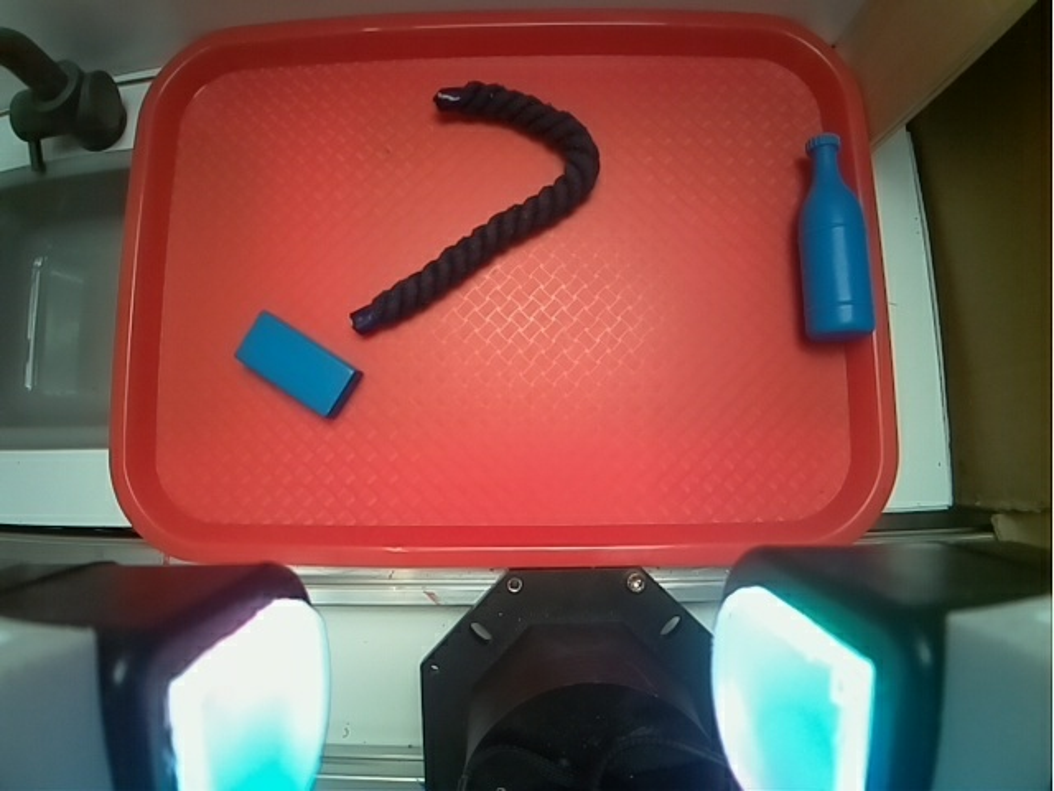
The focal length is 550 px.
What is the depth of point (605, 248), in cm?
30.9
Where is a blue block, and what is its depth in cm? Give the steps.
Location: (297, 363)
Opposite edges: (248, 333), (344, 397)
Apparent span = √((344 − 248)² + (397 − 333)²) = 115 px
Physical span ≈ 6.5 cm
Distance = focal length × physical span / apparent span = 550 × 6.5 / 115 = 31.1 cm
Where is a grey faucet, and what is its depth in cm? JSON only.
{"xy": [50, 99], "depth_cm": 29.0}
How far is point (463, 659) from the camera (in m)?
0.28
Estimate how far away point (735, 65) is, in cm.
31.7
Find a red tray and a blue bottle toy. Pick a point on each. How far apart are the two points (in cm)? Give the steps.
Red tray: at (494, 495), depth ≈ 29.8 cm
Blue bottle toy: at (834, 248), depth ≈ 28.2 cm
Difference in the image plane ≈ 22.6 cm
Depth difference = 29.8 − 28.2 = 1.6 cm
Straight-line distance = √(difference in the image plane² + depth difference²) = √(22.6² + 1.6²) = 22.7 cm
